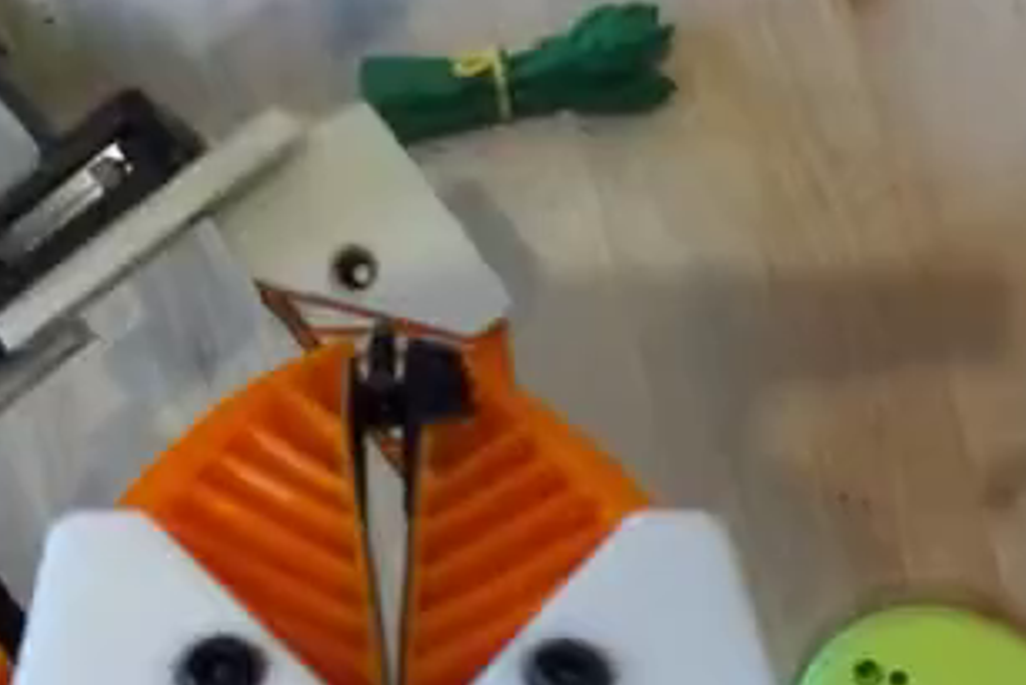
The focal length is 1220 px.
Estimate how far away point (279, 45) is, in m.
0.435
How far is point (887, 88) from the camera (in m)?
0.398
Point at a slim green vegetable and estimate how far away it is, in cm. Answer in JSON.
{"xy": [523, 65], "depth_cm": 39.9}
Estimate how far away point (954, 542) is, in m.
0.398
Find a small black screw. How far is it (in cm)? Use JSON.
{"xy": [412, 385], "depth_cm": 17.9}
